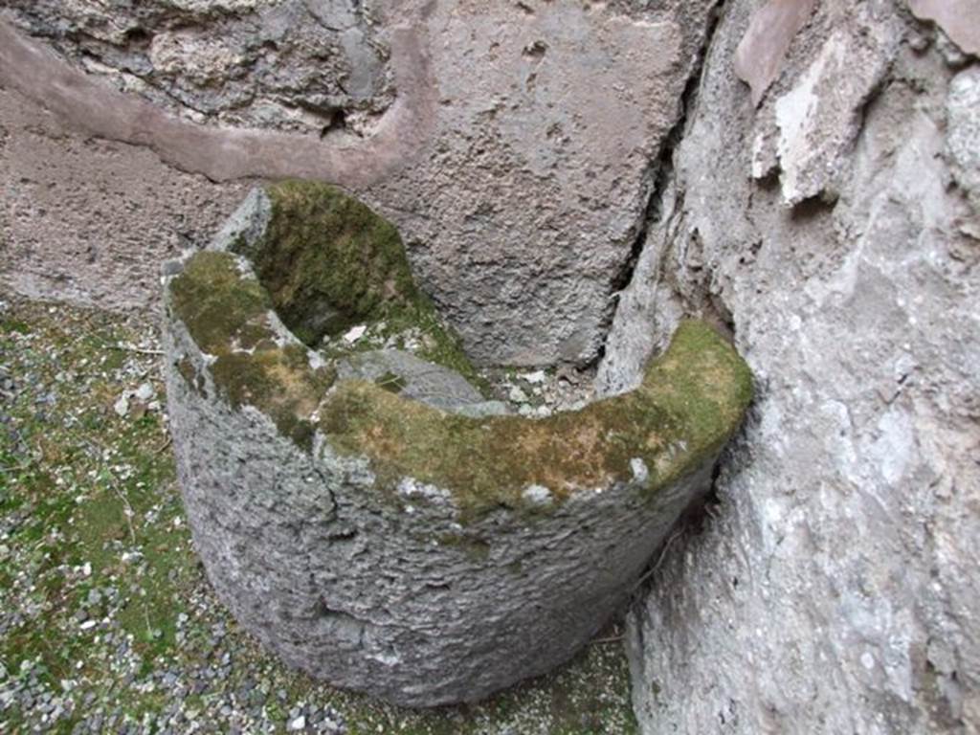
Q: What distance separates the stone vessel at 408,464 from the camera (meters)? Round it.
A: 0.97
